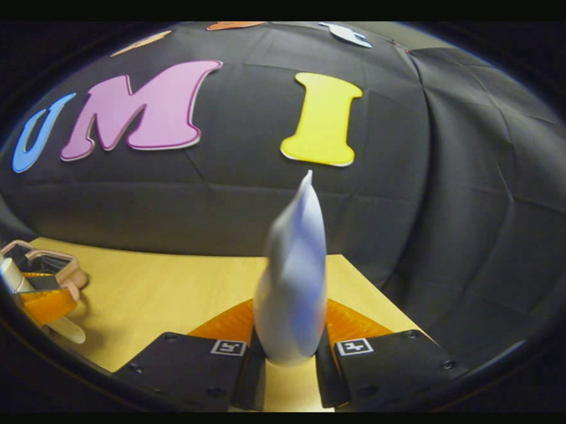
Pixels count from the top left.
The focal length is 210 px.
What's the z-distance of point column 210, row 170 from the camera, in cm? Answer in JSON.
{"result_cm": 35.4}
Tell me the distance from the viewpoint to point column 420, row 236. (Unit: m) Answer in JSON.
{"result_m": 0.499}
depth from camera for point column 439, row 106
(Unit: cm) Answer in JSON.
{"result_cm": 43.8}
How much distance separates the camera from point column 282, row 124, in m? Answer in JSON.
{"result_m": 0.360}
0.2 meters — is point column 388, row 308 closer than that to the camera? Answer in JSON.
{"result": false}
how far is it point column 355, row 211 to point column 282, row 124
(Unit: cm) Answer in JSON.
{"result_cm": 27.1}
